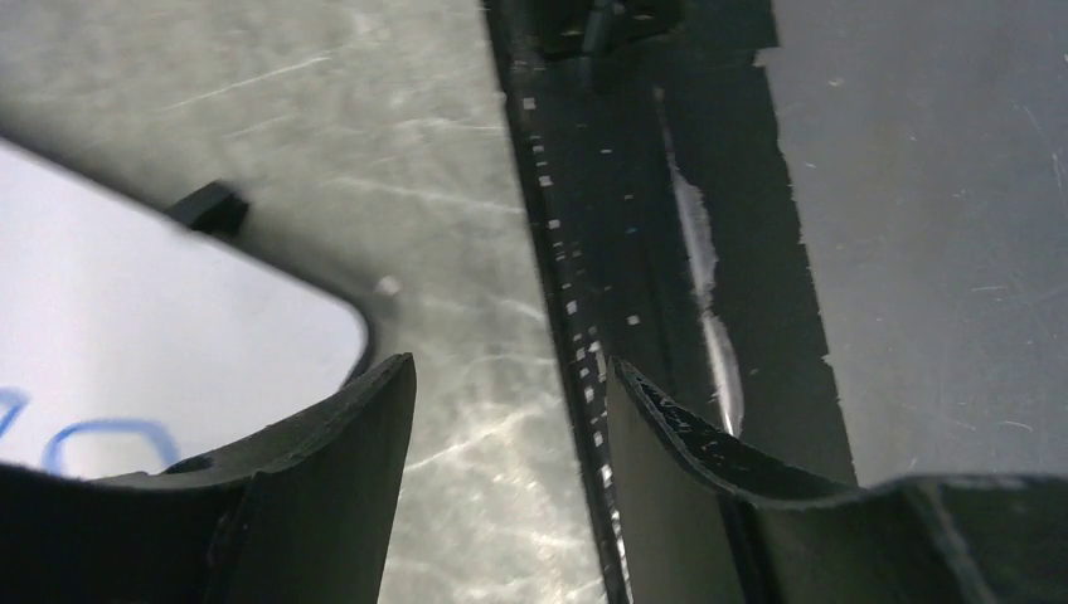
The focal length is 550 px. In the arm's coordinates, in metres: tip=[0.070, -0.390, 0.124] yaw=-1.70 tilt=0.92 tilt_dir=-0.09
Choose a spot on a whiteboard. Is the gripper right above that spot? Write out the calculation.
Whiteboard: pixel (171, 345)
Where the gripper would land: (532, 349)
Gap right in the image ≈ -0.141 m
Gap up in the image ≈ 0.002 m
Image right, in the arm's axes = (cos(yaw), sin(yaw)) = (cos(-1.70), sin(-1.70)) = (-0.129, -0.992)
Image up, in the arm's axes = (-sin(yaw), cos(yaw)) = (0.992, -0.129)
Move = gap right * image right + gap up * image up = -0.141 * (-0.129, -0.992) + 0.002 * (0.992, -0.129) = (0.020, 0.140) m
New position = tip + move = (0.070, -0.390) + (0.020, 0.140) = (0.090, -0.250) m
Length of the move = sqrt(0.020^2 + 0.140^2) = 0.141 m
Lined up (within 0.02 m)? 0.141 >= 0.02, so no
